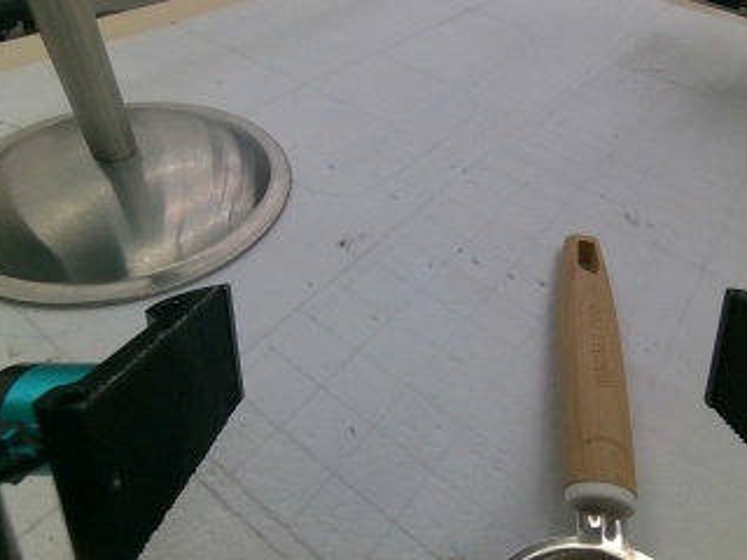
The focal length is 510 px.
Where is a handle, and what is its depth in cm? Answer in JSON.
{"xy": [598, 465], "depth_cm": 14.4}
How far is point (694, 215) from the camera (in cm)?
26.7
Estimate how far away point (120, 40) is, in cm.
33.1
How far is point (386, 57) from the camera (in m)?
0.36
